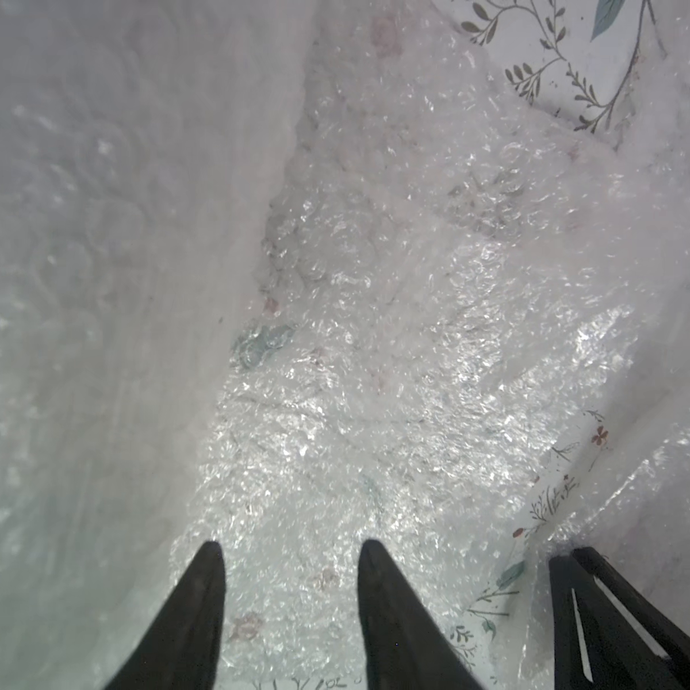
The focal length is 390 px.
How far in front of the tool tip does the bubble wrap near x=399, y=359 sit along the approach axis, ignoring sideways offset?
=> 3.5 inches.
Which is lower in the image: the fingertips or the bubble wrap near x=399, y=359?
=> The fingertips.
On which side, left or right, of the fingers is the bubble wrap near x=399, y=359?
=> Right.
